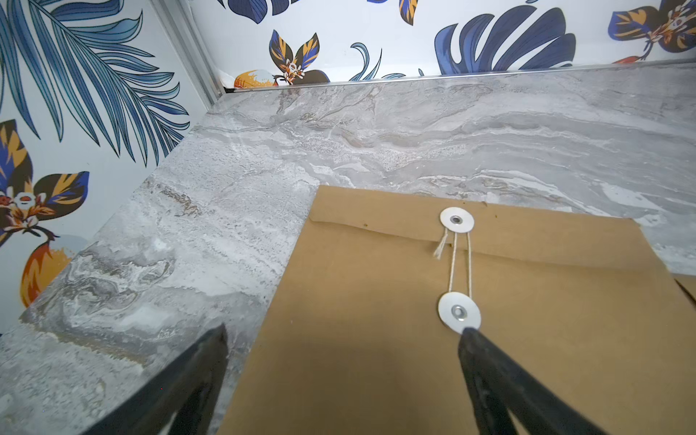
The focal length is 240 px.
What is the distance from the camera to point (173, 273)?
196mm

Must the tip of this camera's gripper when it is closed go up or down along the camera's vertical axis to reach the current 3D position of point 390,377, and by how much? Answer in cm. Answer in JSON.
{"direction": "down", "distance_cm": 3.8}

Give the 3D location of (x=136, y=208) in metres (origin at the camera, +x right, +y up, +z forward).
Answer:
(-0.221, -0.003, 0.261)

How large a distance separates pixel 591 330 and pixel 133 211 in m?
0.387

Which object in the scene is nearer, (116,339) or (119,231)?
(116,339)

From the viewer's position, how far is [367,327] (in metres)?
0.151

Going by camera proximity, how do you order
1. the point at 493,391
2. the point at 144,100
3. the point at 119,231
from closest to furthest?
the point at 493,391
the point at 119,231
the point at 144,100

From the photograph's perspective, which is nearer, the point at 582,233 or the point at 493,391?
the point at 493,391

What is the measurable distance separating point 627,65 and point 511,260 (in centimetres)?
38.9

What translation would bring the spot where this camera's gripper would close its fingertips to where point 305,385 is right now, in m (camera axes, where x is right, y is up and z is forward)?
(-0.021, -0.043, 0.040)

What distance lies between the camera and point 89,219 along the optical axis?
0.260 metres

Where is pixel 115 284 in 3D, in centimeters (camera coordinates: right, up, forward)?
(-18.5, -6.0, 19.8)

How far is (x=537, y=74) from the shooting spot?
0.341 metres

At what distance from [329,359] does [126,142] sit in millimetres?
331

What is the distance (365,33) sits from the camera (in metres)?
0.386

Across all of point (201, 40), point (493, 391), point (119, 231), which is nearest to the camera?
point (493, 391)

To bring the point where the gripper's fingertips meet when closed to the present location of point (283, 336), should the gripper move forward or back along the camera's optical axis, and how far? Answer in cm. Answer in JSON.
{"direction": "forward", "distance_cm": 5.8}

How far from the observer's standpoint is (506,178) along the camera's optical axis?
222 millimetres

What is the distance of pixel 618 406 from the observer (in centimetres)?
11.7

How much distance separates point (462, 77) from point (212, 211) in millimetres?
372

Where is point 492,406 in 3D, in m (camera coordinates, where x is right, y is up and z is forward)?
(0.049, -0.061, 0.080)

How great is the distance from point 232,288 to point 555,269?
227 millimetres

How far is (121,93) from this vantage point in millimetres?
285

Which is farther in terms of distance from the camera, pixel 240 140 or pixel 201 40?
pixel 201 40

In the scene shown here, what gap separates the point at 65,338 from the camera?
17.3cm

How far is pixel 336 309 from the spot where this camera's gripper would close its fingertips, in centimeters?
6.6

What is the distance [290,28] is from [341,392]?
18.24 inches
